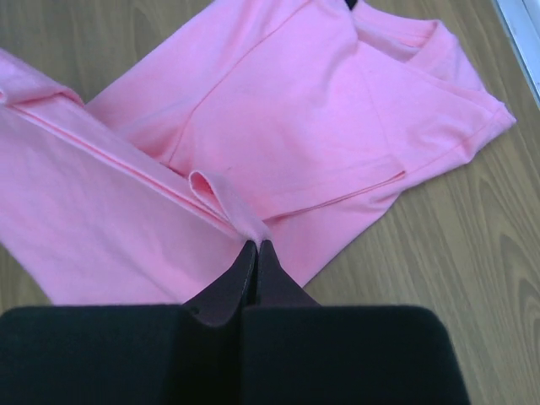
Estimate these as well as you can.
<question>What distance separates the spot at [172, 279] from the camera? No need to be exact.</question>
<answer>It's 25 cm away.</answer>
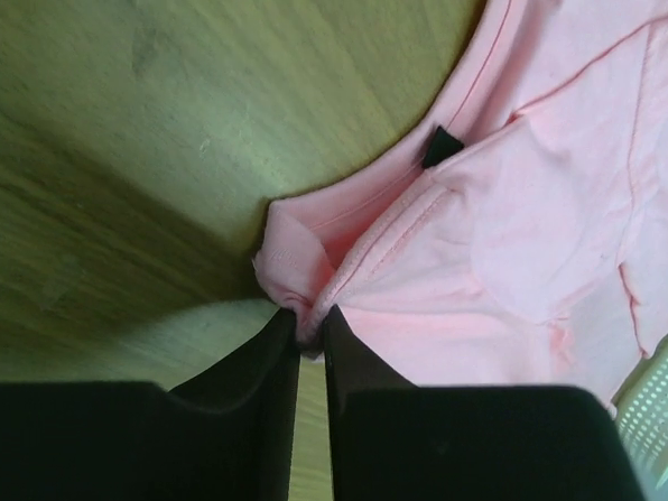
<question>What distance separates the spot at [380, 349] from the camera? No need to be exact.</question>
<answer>It's 20 cm away.</answer>
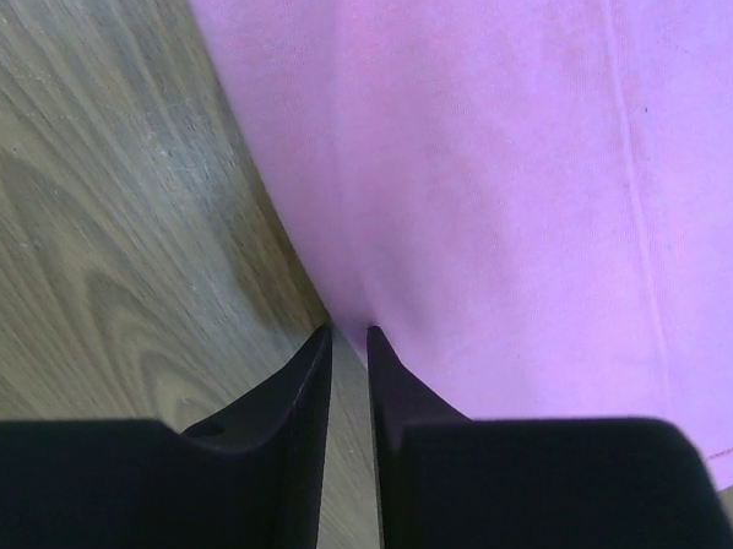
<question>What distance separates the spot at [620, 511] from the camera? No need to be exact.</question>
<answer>It's 3 cm away.</answer>
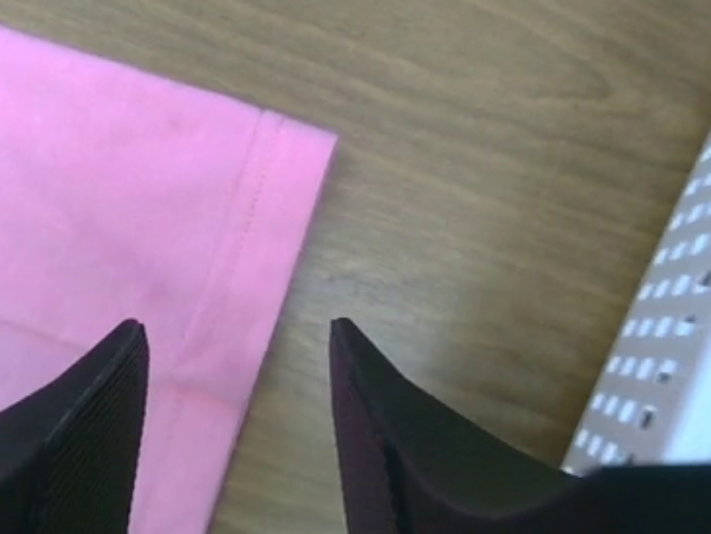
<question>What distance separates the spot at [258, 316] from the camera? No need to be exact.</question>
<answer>It's 22 cm away.</answer>
